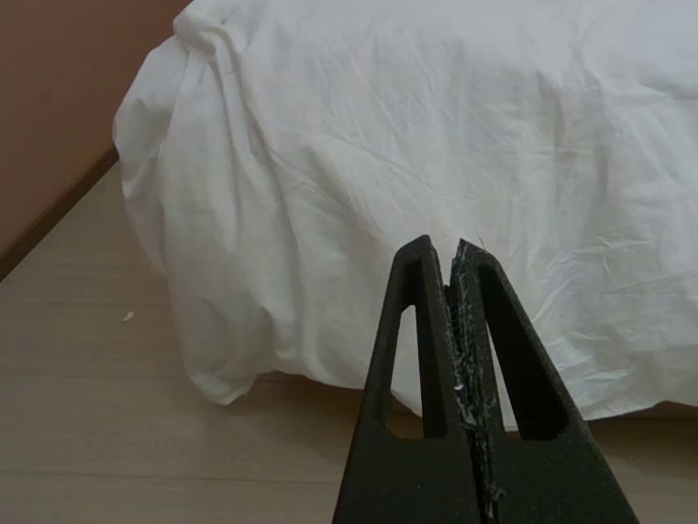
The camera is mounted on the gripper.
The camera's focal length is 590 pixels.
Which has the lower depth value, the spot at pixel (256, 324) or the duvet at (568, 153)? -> duvet at (568, 153)
